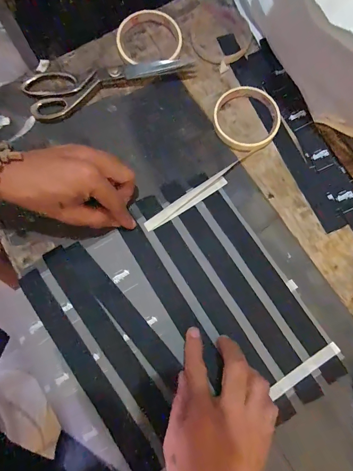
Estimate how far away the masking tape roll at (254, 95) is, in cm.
40.2
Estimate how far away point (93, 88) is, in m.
0.405
